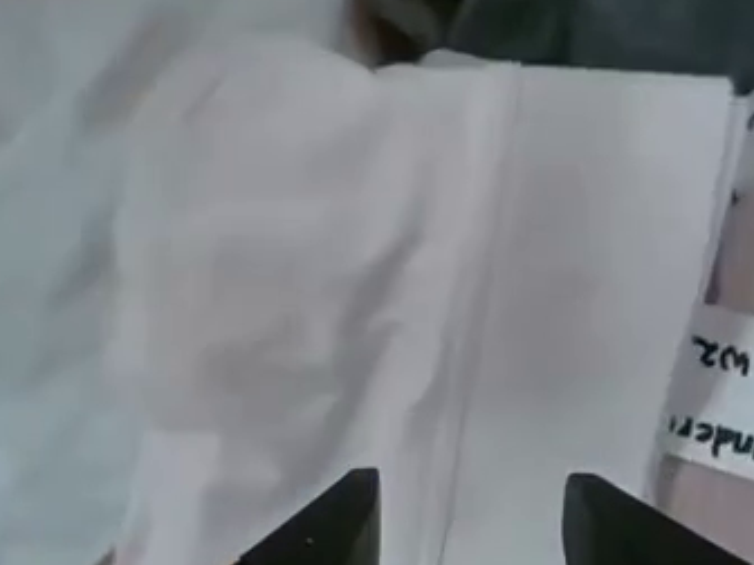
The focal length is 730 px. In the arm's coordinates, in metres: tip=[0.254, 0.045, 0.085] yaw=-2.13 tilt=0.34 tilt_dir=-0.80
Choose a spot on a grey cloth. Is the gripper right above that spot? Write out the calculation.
Grey cloth: at (701, 28)
Where the gripper would land: (431, 466)
Gap right in the image ≈ 0.063 m
Gap up in the image ≈ 0.102 m
Image right, in the arm's axes = (cos(yaw), sin(yaw)) = (cos(-2.13), sin(-2.13)) = (-0.531, -0.848)
Image up, in the arm's axes = (-sin(yaw), cos(yaw)) = (0.848, -0.531)
Move = gap right * image right + gap up * image up = 0.063 * (-0.531, -0.848) + 0.102 * (0.848, -0.531) = (0.053, -0.108) m
New position = tip + move = (0.254, 0.045) + (0.053, -0.108) = (0.307, -0.063) m
Distance to move = sqrt(0.053^2 + (-0.108)^2) = 0.120 m
Lined up (within 0.02 m)? 0.120 >= 0.02, so no
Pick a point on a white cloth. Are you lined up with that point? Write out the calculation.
White cloth: at (416, 236)
Where the gripper would land: (431, 466)
Gap right in the image ≈ -0.005 m
Gap up in the image ≈ 0.051 m
Image right, in the arm's axes = (cos(yaw), sin(yaw)) = (cos(-2.13), sin(-2.13)) = (-0.531, -0.848)
Image up, in the arm's axes = (-sin(yaw), cos(yaw)) = (0.848, -0.531)
Move = gap right * image right + gap up * image up = -0.005 * (-0.531, -0.848) + 0.051 * (0.848, -0.531) = (0.046, -0.023) m
New position = tip + move = (0.254, 0.045) + (0.046, -0.023) = (0.300, 0.022) m
Distance to move = sqrt(0.046^2 + (-0.023)^2) = 0.051 m
Lined up (within 0.02 m)? 0.051 >= 0.02, so no
